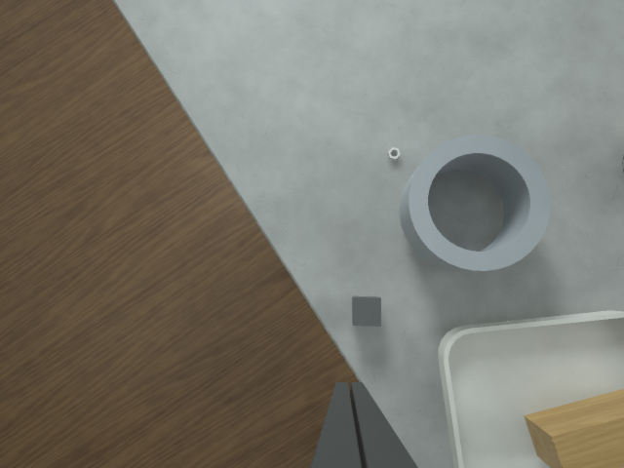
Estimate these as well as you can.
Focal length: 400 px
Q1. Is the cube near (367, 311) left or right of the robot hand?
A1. right

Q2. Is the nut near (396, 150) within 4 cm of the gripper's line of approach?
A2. No.

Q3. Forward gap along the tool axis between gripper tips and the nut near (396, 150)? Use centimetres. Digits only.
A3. 26.4

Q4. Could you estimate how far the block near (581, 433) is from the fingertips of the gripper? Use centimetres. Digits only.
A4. 26.7

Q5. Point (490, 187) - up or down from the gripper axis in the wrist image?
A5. up

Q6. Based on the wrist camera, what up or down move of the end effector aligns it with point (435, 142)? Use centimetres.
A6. up 7.6

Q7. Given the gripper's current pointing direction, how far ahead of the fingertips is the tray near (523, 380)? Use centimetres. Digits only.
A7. 19.9

